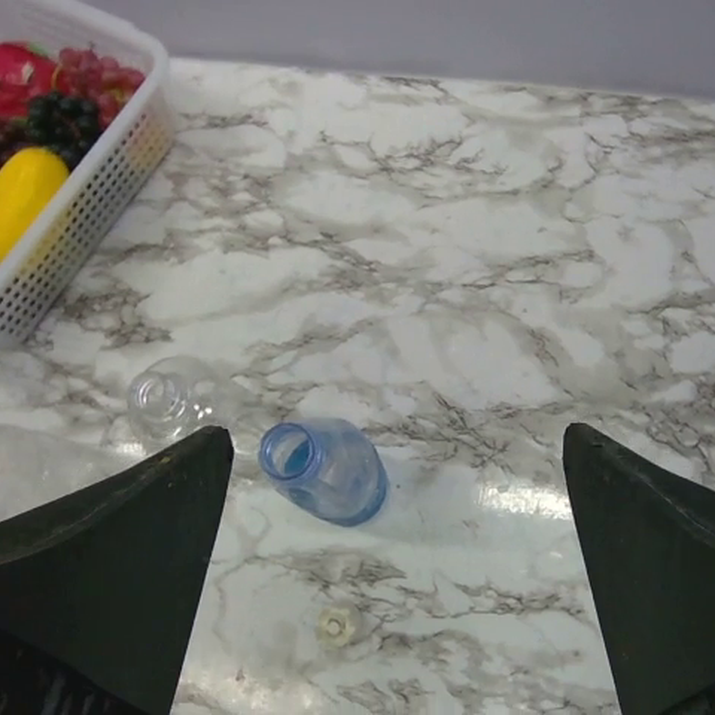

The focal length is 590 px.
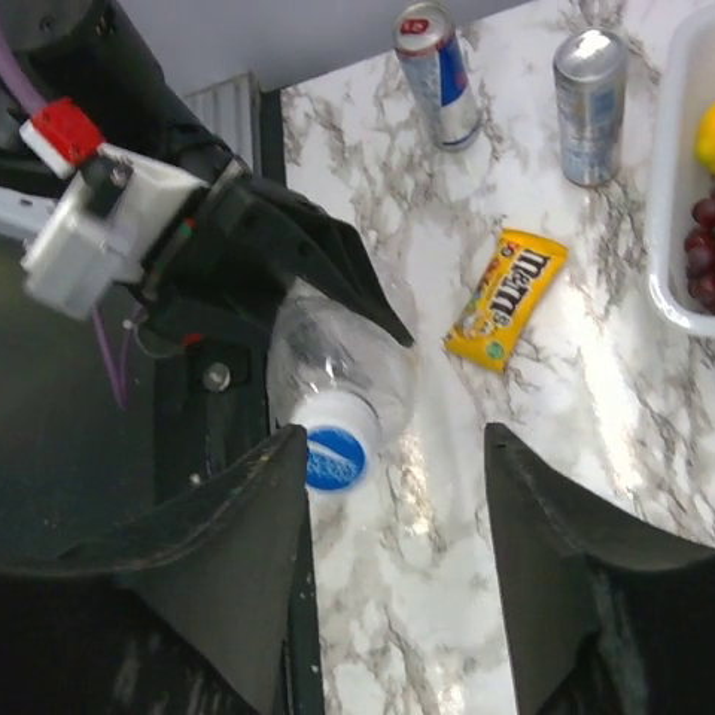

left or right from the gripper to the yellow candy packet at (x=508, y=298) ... Right.
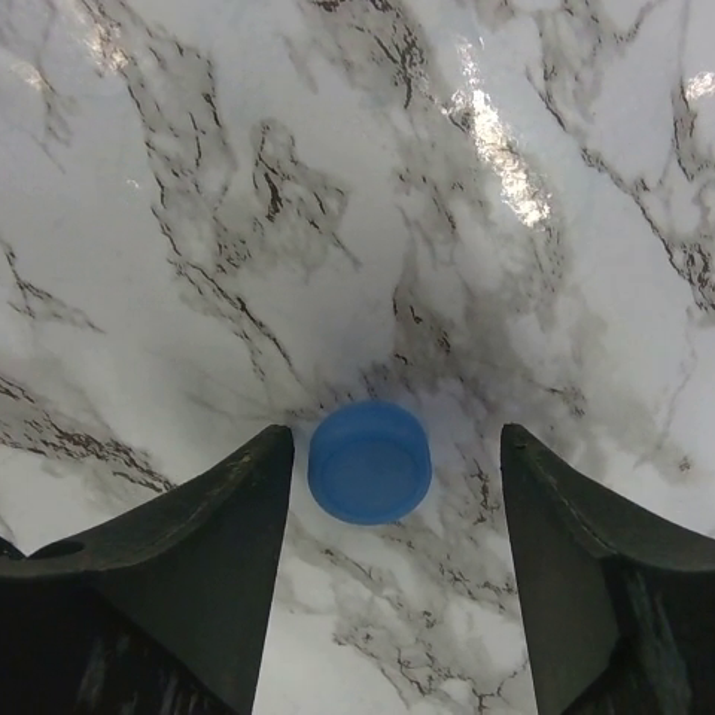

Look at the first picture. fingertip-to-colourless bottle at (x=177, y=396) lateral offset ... 0.140 m to the left.
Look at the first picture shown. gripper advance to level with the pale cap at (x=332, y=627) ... 0.057 m.
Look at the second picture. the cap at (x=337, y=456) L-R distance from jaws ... 0.020 m to the left.
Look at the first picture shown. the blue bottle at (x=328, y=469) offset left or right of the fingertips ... 0.040 m to the left.
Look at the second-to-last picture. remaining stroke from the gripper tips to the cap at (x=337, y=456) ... 0.017 m.
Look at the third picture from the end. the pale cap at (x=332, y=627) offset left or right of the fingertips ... 0.062 m to the left.
